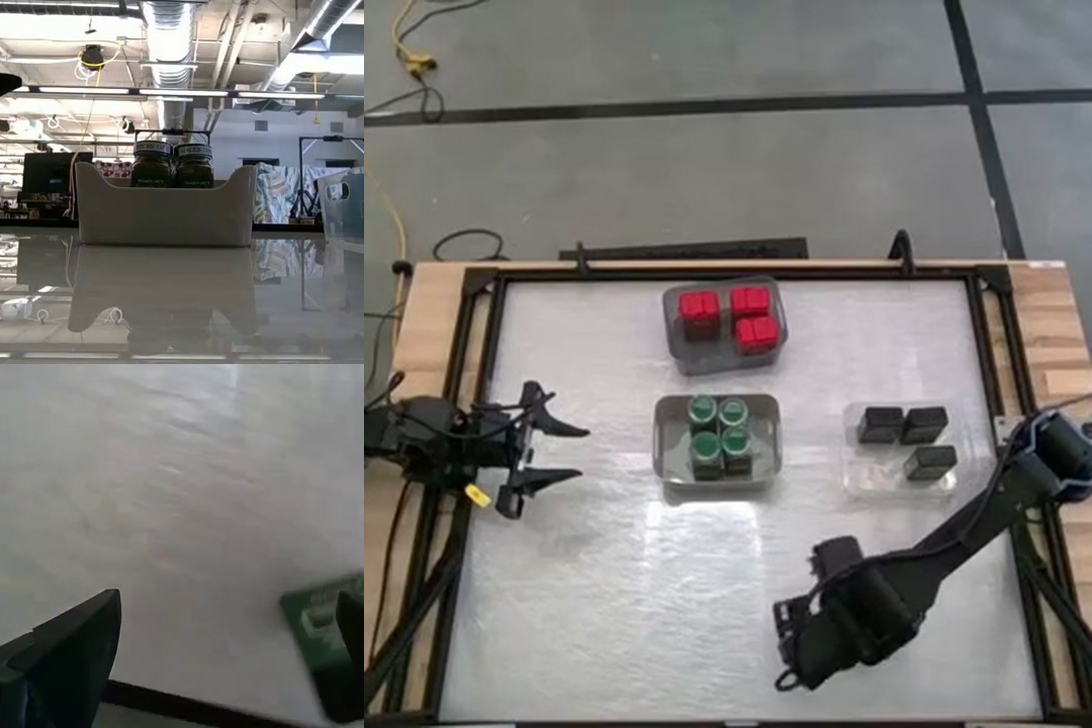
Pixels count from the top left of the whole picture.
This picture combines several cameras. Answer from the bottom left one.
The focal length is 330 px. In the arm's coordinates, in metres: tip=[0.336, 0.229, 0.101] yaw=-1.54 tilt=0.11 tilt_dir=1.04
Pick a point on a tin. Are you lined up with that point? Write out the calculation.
Tin: at (323, 629)
Going straight down, the gripper lands at: (229, 528)
Error right in the image ~ 0.056 m
Error up in the image ~ -0.051 m
Image right, in the arm's axes = (cos(yaw), sin(yaw)) = (cos(-1.54), sin(-1.54)) = (0.031, -1.000)
Image up, in the arm's axes = (-sin(yaw), cos(yaw)) = (1.000, 0.031)
Move = error right * image right + error up * image up = 0.056 * (0.031, -1.000) + (-0.051) * (1.000, 0.031) = (-0.049, -0.058) m
Goal = tip + move = (0.336, 0.229) + (-0.049, -0.058) = (0.287, 0.171) m
Length of the move = sqrt((-0.049)**2 + (-0.058)**2) = 0.076 m
Lined up (within 0.02 m)? 0.076 >= 0.02, so no
